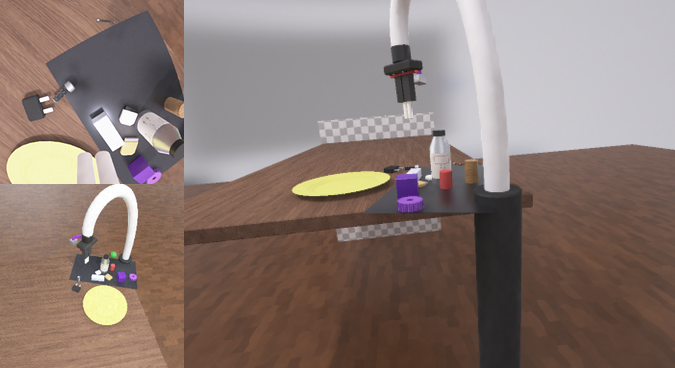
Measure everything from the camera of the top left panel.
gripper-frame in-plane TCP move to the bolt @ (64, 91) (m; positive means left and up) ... 0.04, 0.03
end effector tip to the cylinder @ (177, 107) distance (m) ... 0.21
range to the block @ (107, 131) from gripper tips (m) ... 0.15
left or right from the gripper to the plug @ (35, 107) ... left
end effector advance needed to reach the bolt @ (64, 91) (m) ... 0.14
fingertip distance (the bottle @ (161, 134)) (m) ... 0.13
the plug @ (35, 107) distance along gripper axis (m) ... 0.14
